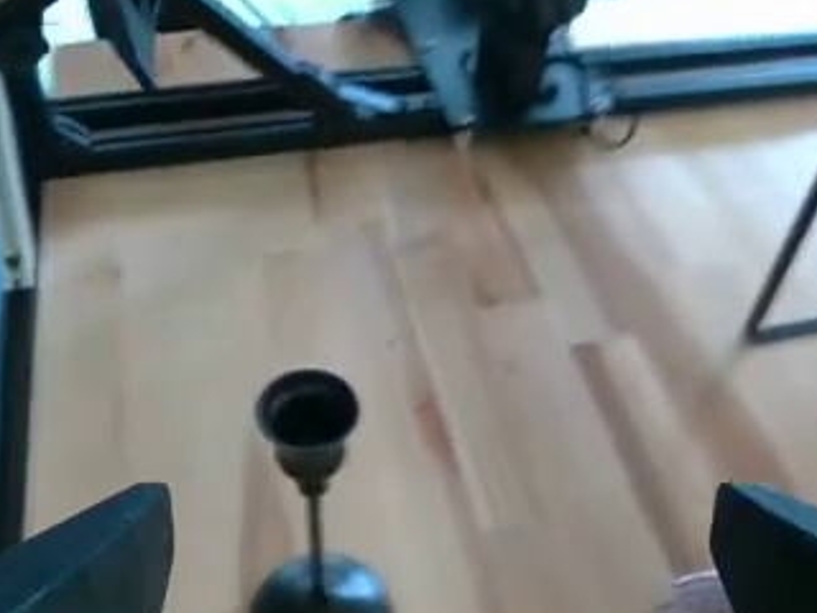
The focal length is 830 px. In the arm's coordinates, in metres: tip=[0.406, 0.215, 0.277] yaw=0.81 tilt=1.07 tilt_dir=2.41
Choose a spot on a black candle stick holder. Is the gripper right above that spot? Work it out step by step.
Black candle stick holder: pixel (322, 611)
Going straight down, the gripper lands: below the picture
Offset right in the picture ≈ -0.050 m
Offset up in the picture ≈ 0.104 m
Picture right, in the arm's axes = (cos(yaw), sin(yaw)) = (cos(0.81), sin(0.81)) = (0.689, 0.724)
Picture up, in the arm's axes = (-sin(yaw), cos(yaw)) = (-0.724, 0.689)
Move = offset right × picture right + offset up × picture up = -0.050 × (0.689, 0.724) + 0.104 × (-0.724, 0.689) = (-0.110, 0.035) m
Goal = tip + move = (0.406, 0.215) + (-0.110, 0.035) = (0.296, 0.250) m
Distance to move = √((-0.110)² + 0.035²) = 0.115 m
Lined up (within 0.02 m)? 0.115 ≥ 0.02, so no
